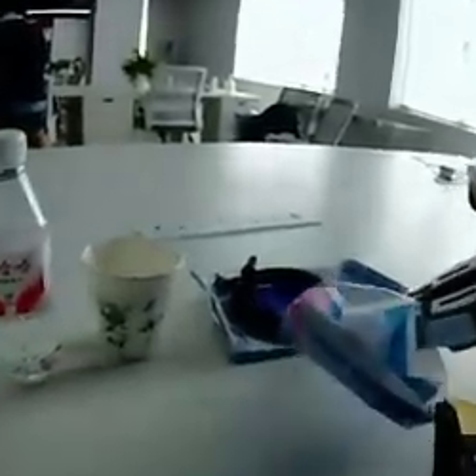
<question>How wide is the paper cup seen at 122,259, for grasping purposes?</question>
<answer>Roughly 57 millimeters</answer>
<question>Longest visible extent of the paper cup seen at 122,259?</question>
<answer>Roughly 85 millimeters</answer>
